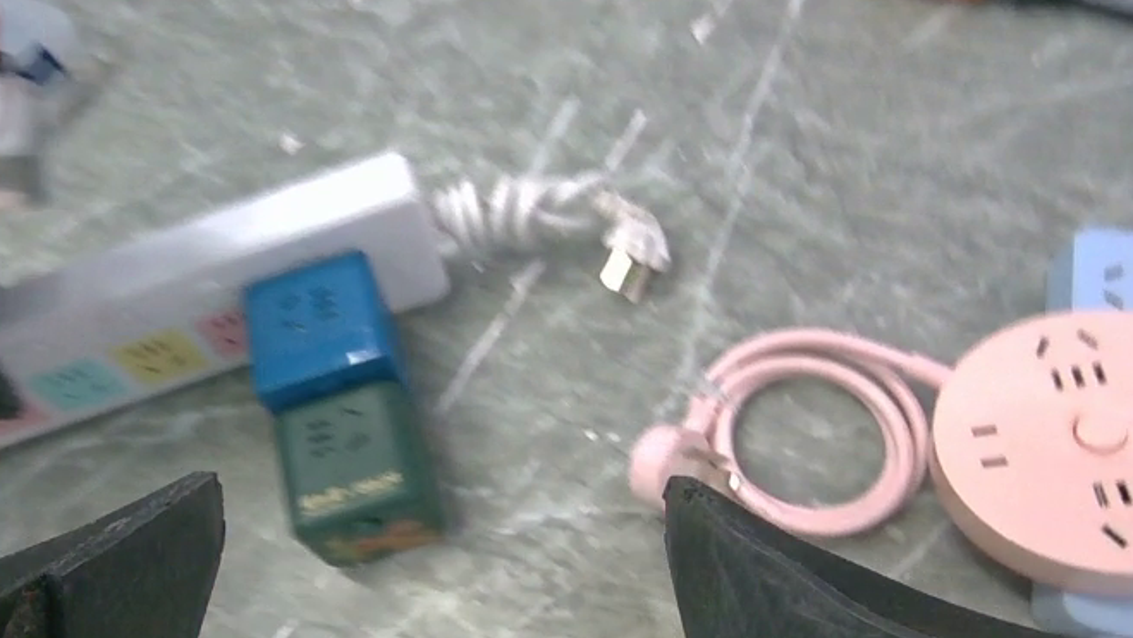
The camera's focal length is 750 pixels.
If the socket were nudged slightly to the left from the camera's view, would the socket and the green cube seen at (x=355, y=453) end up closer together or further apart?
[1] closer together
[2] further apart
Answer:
2
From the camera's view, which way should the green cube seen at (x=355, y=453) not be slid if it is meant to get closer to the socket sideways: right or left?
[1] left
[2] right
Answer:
2
